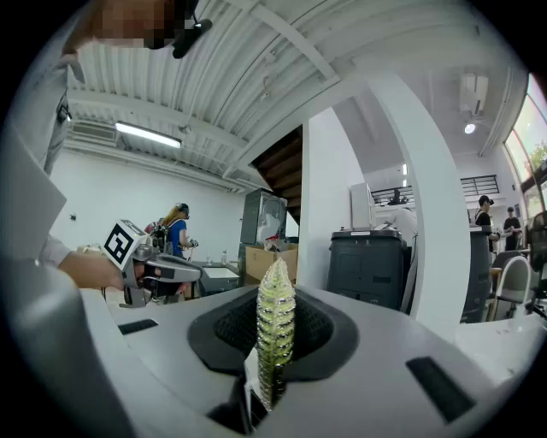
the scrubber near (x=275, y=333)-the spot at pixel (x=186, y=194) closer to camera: scrubber near (x=275, y=333)
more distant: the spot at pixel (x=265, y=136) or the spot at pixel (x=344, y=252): spot at pixel (x=265, y=136)
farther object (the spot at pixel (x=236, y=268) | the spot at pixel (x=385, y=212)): spot at pixel (x=385, y=212)
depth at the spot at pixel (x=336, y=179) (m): 1.70
